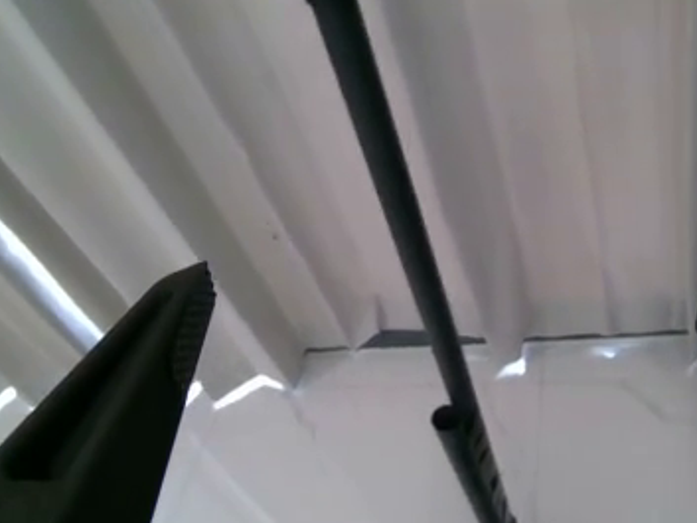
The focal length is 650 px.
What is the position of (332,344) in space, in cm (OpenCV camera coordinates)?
(-3.4, 20.7, 160.1)

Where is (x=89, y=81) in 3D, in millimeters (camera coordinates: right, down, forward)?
(-412, -288, 1089)

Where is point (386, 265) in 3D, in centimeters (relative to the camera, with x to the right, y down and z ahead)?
(8.7, 1.0, 141.7)

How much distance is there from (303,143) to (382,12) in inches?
13.73

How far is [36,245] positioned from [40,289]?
16.3cm

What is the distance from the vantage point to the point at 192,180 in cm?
128.8

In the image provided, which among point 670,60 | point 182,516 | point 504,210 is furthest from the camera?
point 182,516

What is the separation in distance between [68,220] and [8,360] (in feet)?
2.210

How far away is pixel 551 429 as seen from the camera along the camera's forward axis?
1252 millimetres

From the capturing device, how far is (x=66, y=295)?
54.64 inches

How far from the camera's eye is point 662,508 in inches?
41.74

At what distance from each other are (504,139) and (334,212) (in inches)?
15.78

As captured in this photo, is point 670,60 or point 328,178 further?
point 328,178

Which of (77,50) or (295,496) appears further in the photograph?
(295,496)

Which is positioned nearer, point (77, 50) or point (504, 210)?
point (77, 50)

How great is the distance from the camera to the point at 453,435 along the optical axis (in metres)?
0.477

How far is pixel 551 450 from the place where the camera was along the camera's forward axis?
1219 mm

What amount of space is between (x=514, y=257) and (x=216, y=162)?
616mm

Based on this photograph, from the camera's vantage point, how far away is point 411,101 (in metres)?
1.032

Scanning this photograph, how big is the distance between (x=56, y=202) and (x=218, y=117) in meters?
0.338

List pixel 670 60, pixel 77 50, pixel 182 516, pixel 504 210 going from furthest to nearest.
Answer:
1. pixel 182 516
2. pixel 504 210
3. pixel 77 50
4. pixel 670 60

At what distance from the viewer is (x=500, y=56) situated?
3.292 feet

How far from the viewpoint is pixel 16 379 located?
1.780 meters
